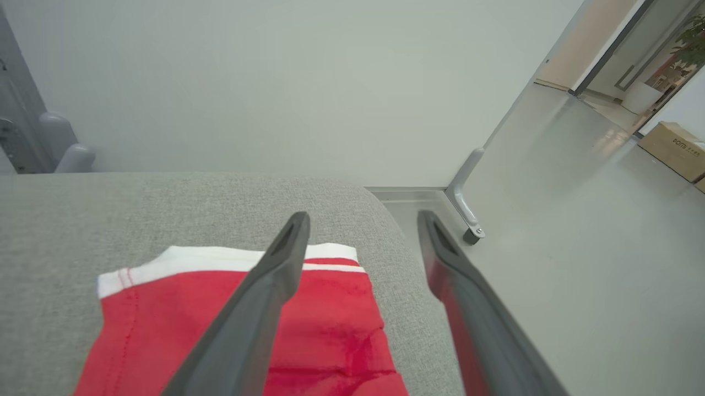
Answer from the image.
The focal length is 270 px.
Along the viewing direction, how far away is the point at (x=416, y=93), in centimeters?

I'd say 61.8 centimeters.

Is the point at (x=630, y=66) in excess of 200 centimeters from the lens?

yes

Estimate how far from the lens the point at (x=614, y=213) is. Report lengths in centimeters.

Roughly 135.5 centimeters.

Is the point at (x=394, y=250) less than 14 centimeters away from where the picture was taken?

no

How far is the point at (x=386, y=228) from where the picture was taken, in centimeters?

30.8 centimeters.

